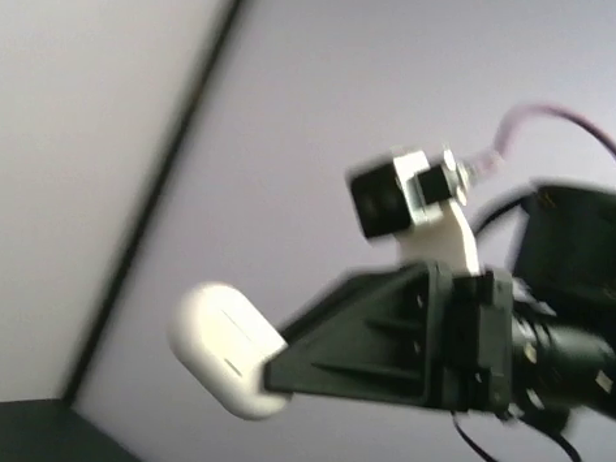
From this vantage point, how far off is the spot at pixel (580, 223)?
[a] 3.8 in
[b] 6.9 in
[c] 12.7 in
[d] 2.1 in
c
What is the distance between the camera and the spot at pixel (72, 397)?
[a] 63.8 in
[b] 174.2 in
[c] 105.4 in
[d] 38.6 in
d
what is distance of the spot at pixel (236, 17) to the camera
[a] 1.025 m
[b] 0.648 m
a
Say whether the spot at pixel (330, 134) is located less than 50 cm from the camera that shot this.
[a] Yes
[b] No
b
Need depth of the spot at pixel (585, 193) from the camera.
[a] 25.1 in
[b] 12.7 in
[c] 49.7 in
b
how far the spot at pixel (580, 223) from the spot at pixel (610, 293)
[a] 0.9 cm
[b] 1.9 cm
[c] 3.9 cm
c
